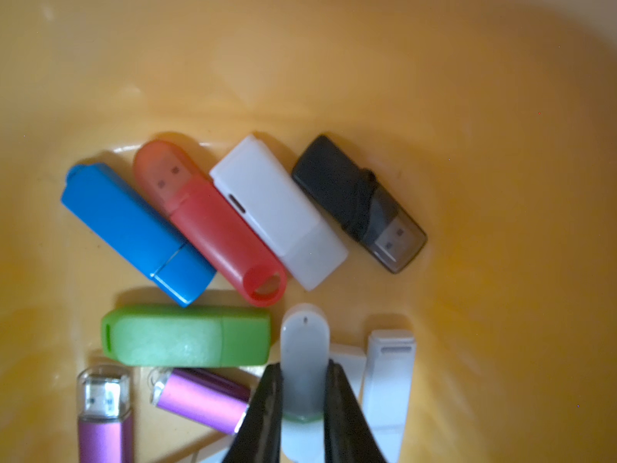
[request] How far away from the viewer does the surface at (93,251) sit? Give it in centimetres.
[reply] 8.3
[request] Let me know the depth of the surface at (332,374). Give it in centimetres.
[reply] 8.6
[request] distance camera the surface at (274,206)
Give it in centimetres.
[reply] 8.2
